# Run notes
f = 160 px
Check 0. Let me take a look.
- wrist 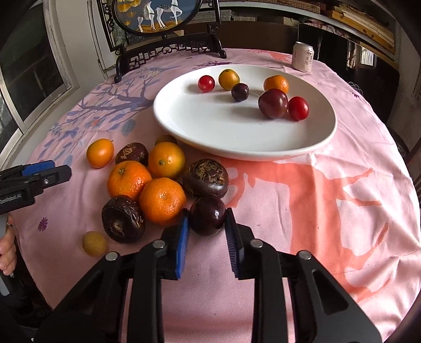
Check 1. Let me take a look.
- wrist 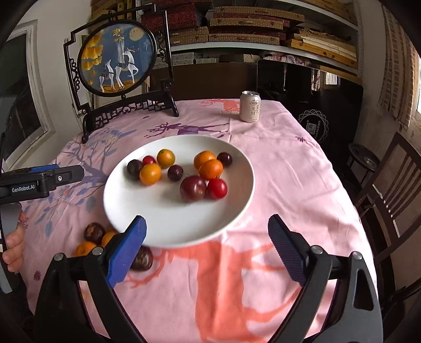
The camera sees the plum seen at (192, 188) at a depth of 22.6 centimetres.
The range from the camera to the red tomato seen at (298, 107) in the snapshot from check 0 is 17.1 centimetres.
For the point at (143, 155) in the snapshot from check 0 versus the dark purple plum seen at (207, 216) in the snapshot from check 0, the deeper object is the point at (143, 155) in the snapshot from check 0.
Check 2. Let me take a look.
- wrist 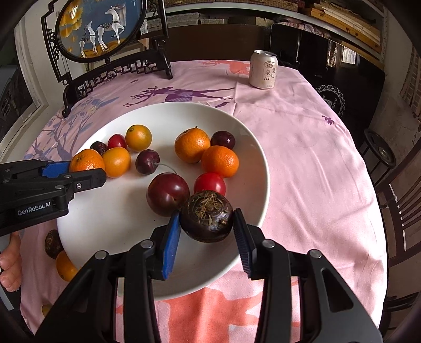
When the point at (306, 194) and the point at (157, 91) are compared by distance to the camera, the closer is the point at (306, 194).
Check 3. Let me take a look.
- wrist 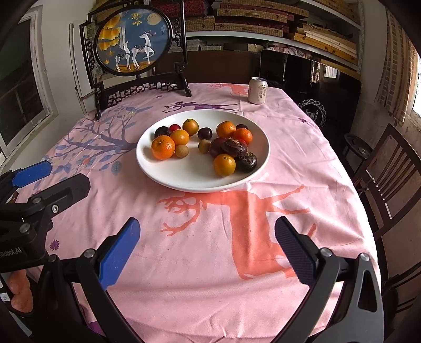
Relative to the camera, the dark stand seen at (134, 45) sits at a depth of 41.2 centimetres.
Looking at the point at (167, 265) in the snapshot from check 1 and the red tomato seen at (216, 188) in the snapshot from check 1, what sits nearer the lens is the point at (167, 265) in the snapshot from check 1.
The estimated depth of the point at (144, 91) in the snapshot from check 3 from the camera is 62.6 centimetres.
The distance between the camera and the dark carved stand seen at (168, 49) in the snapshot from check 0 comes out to 44.3 centimetres.
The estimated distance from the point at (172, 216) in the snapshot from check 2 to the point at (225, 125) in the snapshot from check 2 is 13.8 centimetres.
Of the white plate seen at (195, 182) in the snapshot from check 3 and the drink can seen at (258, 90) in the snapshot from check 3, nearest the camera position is the white plate.
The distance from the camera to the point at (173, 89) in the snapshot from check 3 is 60.3 centimetres.
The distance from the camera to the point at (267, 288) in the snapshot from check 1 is 14.3 centimetres.
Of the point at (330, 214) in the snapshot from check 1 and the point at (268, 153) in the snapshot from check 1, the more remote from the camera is the point at (268, 153) in the snapshot from check 1.
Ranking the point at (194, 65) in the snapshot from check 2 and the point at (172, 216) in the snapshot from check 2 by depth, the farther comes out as the point at (194, 65) in the snapshot from check 2.
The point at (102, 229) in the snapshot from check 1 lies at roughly 20.0 centimetres from the camera.
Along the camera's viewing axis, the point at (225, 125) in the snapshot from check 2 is 20.1 centimetres out.
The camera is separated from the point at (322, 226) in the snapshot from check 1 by 19.0 centimetres.
